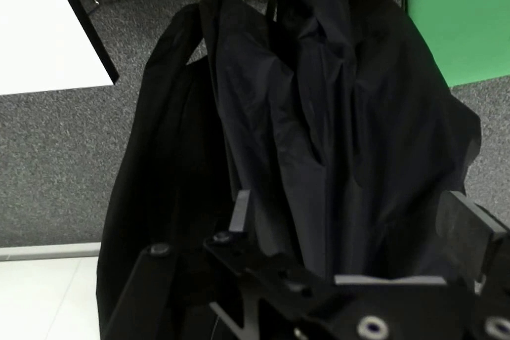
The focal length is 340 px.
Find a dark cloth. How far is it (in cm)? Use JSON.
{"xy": [347, 140], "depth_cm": 39.7}
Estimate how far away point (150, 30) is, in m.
1.275
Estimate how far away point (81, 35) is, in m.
0.483
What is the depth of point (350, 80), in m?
0.476
